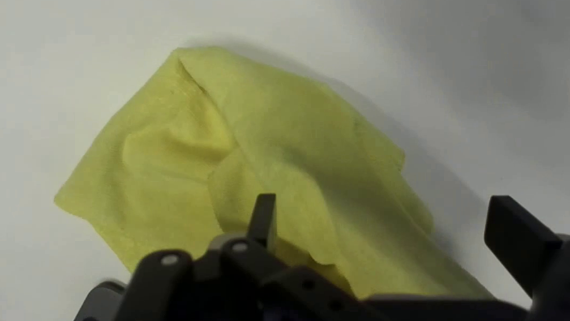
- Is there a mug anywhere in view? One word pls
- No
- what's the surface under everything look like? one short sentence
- It's a plain, smooth, whitish surface.
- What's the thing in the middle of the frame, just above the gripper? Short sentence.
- It's a crumpled yellow cloth.
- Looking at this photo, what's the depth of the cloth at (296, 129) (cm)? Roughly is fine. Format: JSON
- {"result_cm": 23}
